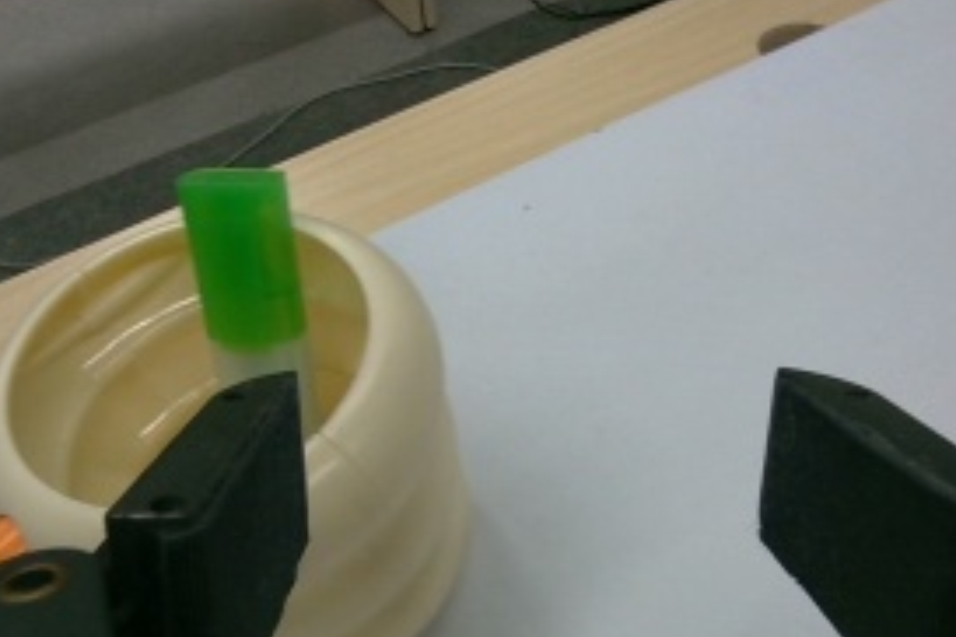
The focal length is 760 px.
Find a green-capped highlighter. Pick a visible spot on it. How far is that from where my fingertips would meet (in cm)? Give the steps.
Where the fingertips would meet: at (537, 418), depth ≈ 11.4 cm
Green-capped highlighter: at (232, 201), depth ≈ 16.8 cm
Ahead = object depth − fingertip depth = 16.8 − 11.4 = 5.4 cm
Right of the fingertips ≈ -6.3 cm
Down from the fingertips ≈ -4.5 cm
Total distance = √(ahead² + right² + down²) = √(5.4² + (-6.3)² + (-4.5)²) = 9.4 cm
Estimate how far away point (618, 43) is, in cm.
43.1
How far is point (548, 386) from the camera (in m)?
0.270
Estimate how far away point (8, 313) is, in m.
0.347
